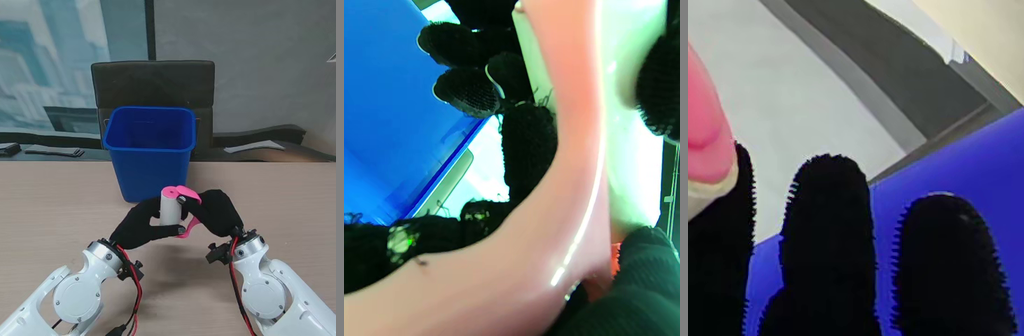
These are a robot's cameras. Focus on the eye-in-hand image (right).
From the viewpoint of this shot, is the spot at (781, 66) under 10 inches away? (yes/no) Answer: no
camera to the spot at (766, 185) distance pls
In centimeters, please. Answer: Looks like 63.6 centimeters.
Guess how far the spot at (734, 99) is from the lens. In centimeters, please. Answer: Roughly 68.4 centimeters.
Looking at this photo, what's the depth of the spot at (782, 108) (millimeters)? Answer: It's 674 millimeters away.
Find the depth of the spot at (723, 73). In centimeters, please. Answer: Depth: 70.0 centimeters.
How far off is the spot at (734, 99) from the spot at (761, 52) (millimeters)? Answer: Close to 66 millimeters.
